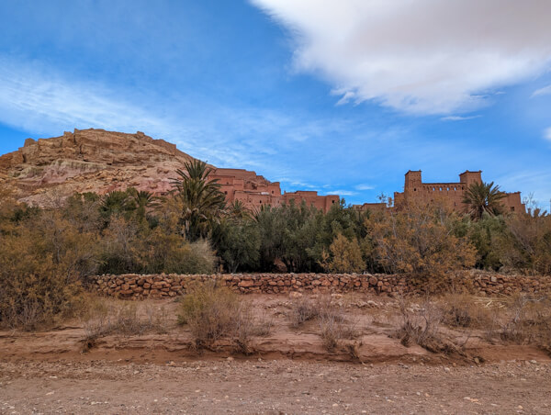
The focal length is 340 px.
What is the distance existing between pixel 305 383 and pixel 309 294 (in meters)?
5.93

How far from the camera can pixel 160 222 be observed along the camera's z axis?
16047 millimetres

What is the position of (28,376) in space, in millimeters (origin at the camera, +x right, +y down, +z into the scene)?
(-4144, 2847, 5746)

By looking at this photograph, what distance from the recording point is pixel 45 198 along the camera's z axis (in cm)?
4272

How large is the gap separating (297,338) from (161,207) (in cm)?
1265

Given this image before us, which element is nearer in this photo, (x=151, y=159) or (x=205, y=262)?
(x=205, y=262)

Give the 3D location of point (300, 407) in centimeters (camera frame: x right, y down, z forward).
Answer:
(32, 256, 439)

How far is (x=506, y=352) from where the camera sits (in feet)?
21.3

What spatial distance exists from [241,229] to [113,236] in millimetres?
8357

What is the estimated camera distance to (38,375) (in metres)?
5.80

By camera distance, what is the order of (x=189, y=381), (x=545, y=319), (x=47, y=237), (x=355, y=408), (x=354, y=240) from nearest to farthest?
1. (x=355, y=408)
2. (x=189, y=381)
3. (x=545, y=319)
4. (x=47, y=237)
5. (x=354, y=240)

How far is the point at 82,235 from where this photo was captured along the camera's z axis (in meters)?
10.2

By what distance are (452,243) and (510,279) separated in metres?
2.17

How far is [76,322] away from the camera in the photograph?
791cm

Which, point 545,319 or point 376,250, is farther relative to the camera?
point 376,250

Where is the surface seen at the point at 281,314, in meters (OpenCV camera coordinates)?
(0.16, 2.81, 8.98)

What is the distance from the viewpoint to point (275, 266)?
22984 mm

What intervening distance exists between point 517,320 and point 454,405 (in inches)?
160

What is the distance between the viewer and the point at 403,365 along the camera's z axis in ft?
19.9

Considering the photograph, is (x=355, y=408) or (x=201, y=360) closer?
(x=355, y=408)

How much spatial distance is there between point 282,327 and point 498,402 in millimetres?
4287

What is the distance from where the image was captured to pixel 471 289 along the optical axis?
1152cm

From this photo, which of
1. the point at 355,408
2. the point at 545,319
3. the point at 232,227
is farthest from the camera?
the point at 232,227
